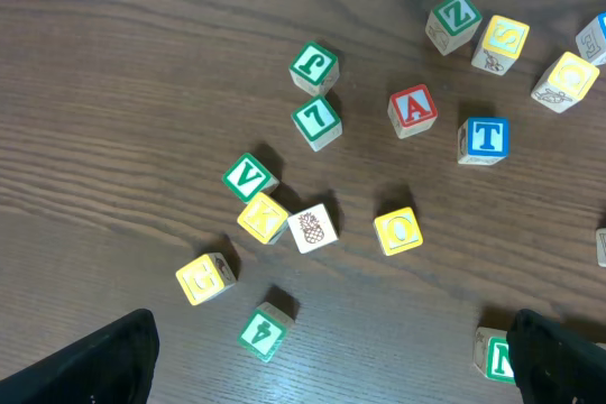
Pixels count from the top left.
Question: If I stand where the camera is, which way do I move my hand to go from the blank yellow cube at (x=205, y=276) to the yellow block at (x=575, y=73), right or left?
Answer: right

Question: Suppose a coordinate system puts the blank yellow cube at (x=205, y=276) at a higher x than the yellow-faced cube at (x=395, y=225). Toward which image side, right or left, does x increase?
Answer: left

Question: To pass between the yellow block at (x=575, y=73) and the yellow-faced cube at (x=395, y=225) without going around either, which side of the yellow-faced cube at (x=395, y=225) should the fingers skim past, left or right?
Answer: right

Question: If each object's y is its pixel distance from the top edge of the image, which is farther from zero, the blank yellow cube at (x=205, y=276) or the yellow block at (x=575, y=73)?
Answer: the blank yellow cube

